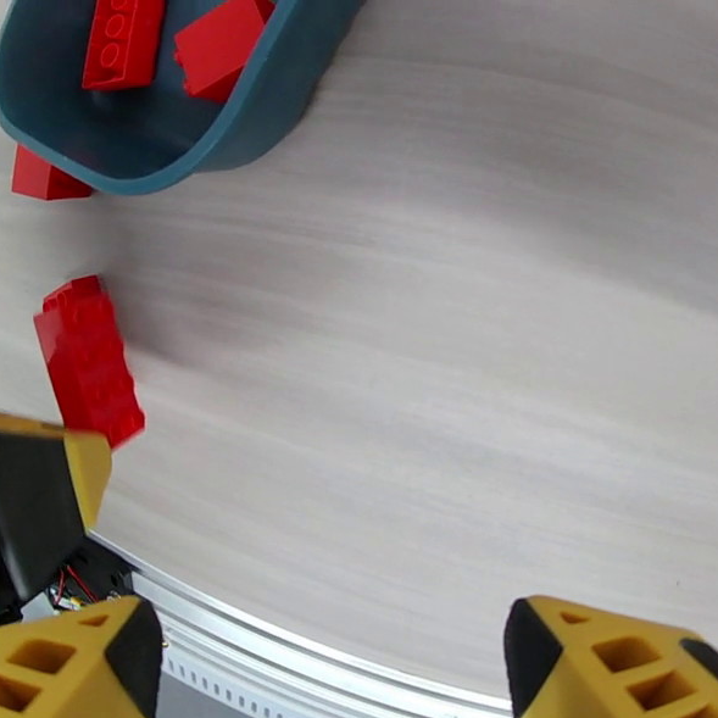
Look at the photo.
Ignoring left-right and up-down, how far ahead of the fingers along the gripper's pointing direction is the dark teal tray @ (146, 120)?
about 0.19m
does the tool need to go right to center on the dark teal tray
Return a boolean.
false
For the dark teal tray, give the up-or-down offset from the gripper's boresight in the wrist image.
0.10m up
